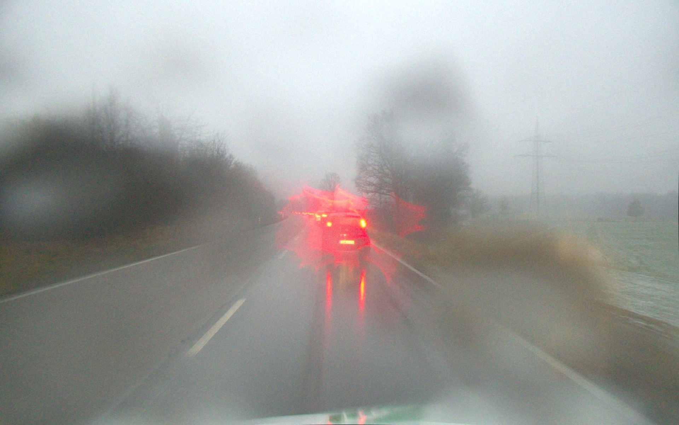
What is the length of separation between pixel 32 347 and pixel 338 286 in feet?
40.9

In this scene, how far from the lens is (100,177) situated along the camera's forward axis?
27379 mm

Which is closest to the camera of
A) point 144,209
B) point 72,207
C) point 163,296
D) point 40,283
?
point 163,296

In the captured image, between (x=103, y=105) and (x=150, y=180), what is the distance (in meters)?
5.59

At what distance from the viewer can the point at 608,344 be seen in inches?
264

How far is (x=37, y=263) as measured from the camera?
622 inches

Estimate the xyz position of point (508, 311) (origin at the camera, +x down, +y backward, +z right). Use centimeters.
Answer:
(152, -892, 255)

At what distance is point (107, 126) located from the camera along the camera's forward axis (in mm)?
31436

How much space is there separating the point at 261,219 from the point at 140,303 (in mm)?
48861

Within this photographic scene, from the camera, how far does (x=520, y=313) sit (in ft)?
28.3

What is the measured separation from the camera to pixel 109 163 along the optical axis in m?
27.7

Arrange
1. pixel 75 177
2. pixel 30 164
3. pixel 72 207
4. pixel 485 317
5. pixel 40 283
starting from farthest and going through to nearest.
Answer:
pixel 75 177 → pixel 72 207 → pixel 30 164 → pixel 40 283 → pixel 485 317

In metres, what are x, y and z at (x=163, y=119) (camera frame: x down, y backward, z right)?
(-7.79, -52.01, -16.57)

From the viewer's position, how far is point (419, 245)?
22989 mm

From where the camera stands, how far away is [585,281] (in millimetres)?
35103

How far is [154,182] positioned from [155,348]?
30.3 m

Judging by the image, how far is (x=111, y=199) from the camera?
26.5 meters

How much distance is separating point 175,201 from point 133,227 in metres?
8.46

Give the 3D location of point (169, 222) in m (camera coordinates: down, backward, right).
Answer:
(0.75, -33.47, -10.26)

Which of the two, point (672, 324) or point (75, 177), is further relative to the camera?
point (75, 177)

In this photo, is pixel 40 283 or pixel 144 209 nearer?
pixel 40 283

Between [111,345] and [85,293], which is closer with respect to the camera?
[111,345]

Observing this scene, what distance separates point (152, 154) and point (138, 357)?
35156 mm
